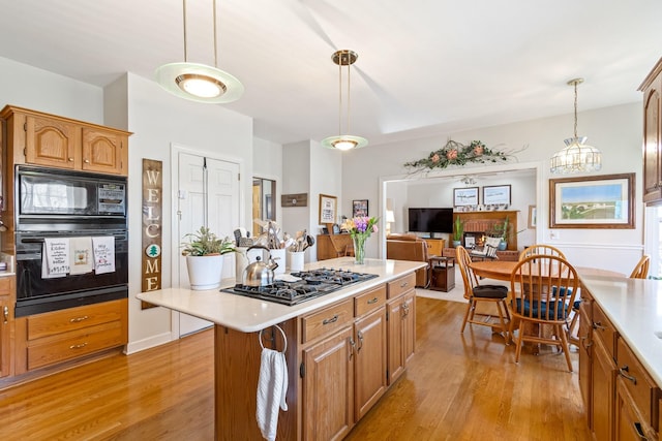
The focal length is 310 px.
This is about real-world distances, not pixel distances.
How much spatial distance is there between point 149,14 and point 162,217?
5.93 ft

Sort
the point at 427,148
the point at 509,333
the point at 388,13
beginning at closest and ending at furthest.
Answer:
the point at 388,13
the point at 509,333
the point at 427,148

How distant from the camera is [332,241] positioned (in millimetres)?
5320

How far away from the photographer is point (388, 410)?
6.70ft

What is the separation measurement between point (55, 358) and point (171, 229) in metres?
1.38

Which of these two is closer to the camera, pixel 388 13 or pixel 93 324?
pixel 388 13

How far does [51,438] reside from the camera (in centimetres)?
179

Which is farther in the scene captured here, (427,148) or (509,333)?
(427,148)

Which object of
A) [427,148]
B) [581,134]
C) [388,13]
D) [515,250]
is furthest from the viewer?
[515,250]

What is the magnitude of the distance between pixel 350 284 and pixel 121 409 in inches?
69.4

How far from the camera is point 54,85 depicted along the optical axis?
2941 mm

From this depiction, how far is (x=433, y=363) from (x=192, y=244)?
7.39 feet

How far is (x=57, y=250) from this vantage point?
2.49 m

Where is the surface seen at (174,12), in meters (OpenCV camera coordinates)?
(-1.08, -1.43, 2.12)

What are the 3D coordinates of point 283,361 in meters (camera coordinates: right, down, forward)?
(-0.20, 0.60, 1.31)

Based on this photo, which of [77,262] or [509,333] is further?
[509,333]

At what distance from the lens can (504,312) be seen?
4.25m

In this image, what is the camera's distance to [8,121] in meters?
2.43

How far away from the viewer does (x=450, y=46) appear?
2.52 metres

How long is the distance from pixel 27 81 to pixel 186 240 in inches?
77.7

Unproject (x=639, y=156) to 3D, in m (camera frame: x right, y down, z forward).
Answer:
(3.64, -0.76, 3.63)

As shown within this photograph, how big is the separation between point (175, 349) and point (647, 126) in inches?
161

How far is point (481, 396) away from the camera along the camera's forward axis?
7.26ft
